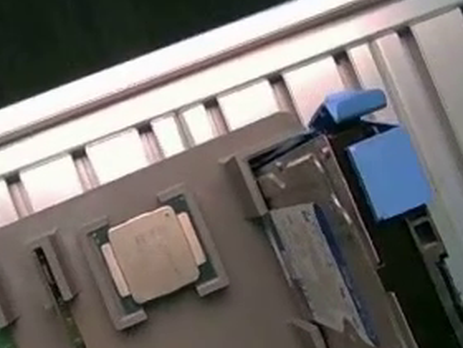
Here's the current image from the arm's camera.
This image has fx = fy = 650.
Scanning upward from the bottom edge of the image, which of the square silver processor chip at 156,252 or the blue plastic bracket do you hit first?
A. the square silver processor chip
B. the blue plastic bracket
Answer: A
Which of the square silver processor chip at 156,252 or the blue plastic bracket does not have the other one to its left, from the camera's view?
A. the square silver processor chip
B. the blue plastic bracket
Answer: A
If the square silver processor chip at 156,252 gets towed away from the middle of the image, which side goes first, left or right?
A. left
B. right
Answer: A
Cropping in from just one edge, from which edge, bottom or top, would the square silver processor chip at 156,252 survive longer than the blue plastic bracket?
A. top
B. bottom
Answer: A
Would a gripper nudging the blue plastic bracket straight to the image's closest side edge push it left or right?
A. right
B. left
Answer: A
